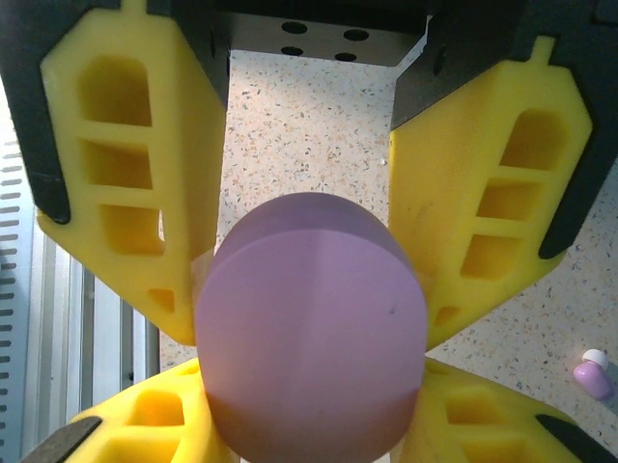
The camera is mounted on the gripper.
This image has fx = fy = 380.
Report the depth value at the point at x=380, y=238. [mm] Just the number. 61
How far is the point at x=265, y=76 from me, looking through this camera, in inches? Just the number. 11.1
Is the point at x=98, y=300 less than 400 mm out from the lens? yes
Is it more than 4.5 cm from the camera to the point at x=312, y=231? yes
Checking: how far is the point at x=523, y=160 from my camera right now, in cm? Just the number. 6.5
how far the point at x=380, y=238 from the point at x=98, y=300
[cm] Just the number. 26.4
